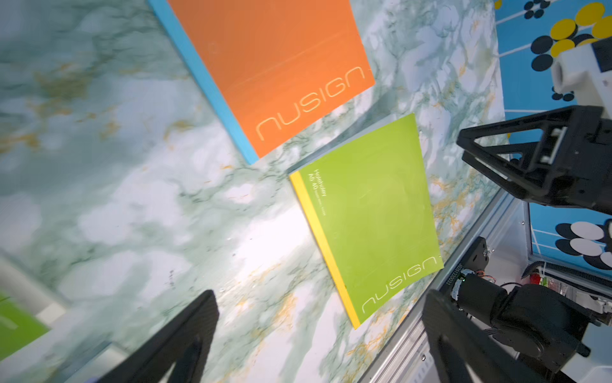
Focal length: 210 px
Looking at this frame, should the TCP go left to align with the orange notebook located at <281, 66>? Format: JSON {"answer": true}
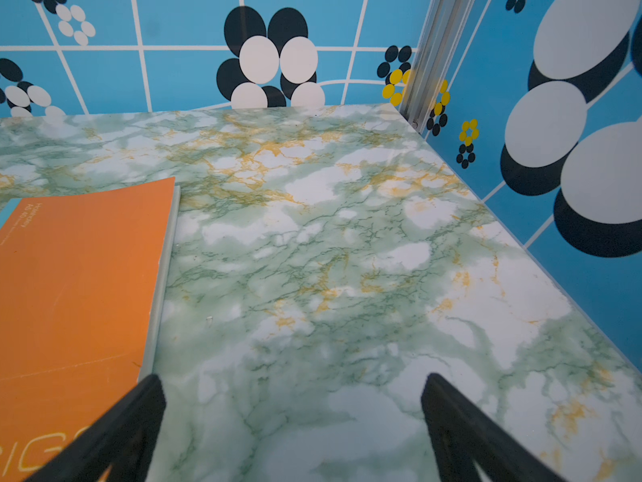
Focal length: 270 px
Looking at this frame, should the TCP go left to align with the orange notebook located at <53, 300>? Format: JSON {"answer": true}
